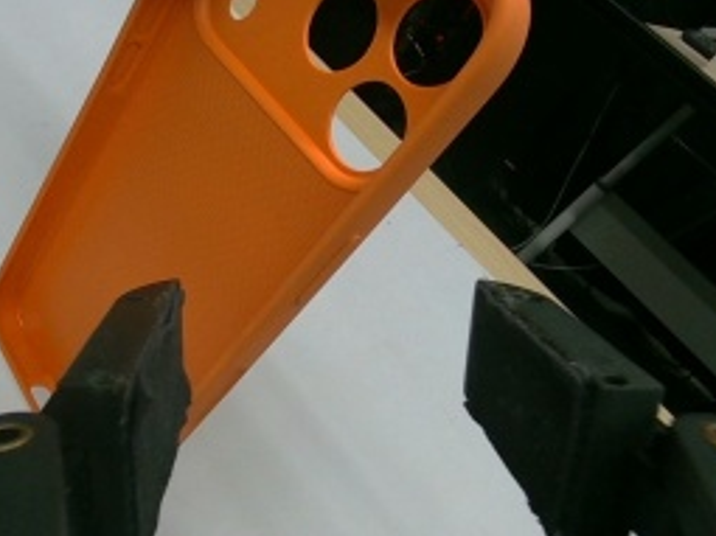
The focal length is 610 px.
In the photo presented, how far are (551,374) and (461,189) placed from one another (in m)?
1.994

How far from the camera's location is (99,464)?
0.064 metres

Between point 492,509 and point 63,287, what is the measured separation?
0.703 feet

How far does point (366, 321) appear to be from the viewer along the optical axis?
0.322 metres

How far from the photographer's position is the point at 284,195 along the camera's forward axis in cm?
12.6

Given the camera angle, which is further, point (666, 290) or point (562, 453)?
point (666, 290)

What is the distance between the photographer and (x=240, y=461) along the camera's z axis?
0.224 m

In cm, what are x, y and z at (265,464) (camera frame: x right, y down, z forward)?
(-3.6, 7.6, 23.0)

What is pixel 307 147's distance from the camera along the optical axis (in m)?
0.123

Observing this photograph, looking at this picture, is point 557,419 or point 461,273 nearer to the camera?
point 557,419

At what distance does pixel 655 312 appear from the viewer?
162.6 cm

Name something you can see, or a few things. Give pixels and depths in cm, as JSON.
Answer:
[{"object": "case", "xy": [242, 192], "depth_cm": 13.1}]

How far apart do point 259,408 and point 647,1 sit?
155.2 cm

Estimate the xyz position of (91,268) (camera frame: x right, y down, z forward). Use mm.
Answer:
(-71, 0, 155)

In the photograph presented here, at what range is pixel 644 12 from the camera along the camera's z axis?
1.491m

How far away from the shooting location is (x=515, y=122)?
188.4 centimetres

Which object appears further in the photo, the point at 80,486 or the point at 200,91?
the point at 200,91

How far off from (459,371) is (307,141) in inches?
9.34
